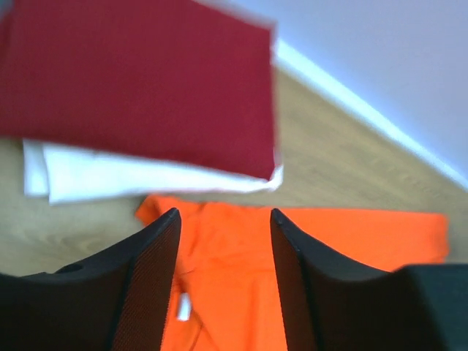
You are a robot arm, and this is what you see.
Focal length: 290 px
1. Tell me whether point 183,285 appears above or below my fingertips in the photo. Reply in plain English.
Point 183,285 appears below the fingertips in the photo.
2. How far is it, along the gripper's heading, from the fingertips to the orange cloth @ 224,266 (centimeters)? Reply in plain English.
Approximately 4.5cm.
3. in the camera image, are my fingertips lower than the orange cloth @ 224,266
No.
